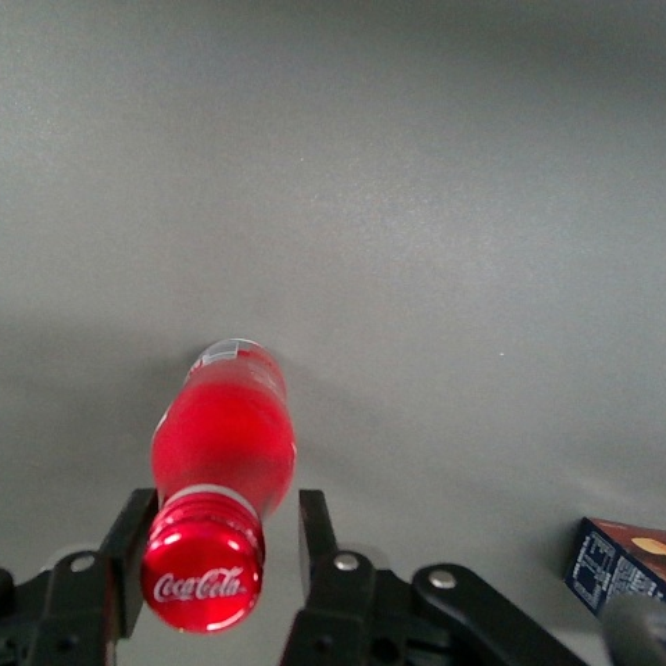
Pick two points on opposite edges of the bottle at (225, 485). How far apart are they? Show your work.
True size: about 3.9 cm
Edges: (156, 480), (286, 491)
Size in pixels = sqrt((286 - 156)^2 + (491 - 480)^2) = 130 px
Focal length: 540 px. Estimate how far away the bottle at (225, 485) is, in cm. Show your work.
Depth = focal length * true size / size in pixels = 540 * 3.9 / 130 = 16.2 cm
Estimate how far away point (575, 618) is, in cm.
32.4
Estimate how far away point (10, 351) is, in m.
0.285
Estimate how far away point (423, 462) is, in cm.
30.3
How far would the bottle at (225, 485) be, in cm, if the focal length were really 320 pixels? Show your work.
Depth = focal length * true size / size in pixels = 320 * 3.9 / 130 = 9.6 cm
